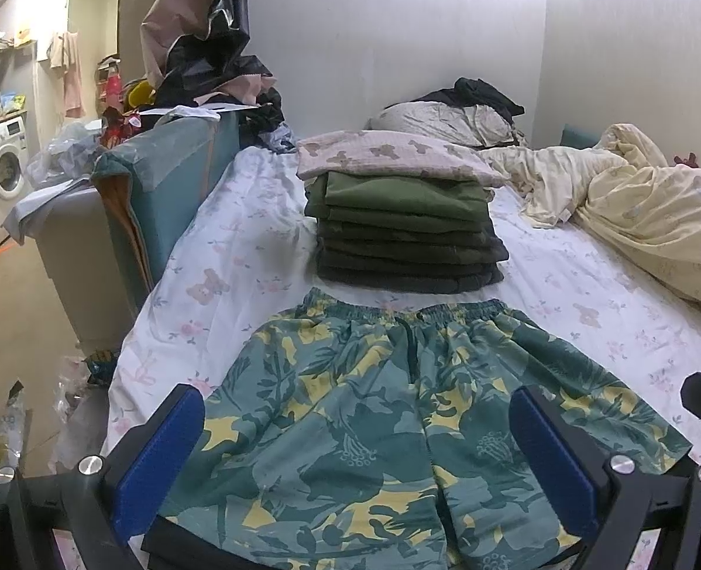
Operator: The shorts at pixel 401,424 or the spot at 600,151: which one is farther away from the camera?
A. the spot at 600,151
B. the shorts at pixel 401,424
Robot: A
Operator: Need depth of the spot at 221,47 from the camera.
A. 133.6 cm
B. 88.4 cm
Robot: B
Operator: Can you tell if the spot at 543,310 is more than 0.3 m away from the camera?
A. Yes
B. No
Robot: A
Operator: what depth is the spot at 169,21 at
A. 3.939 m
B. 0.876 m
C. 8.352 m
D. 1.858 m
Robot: B
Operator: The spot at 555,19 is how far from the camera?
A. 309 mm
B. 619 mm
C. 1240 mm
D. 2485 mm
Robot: C
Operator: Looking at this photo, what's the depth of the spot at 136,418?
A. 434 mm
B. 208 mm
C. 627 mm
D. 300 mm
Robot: D
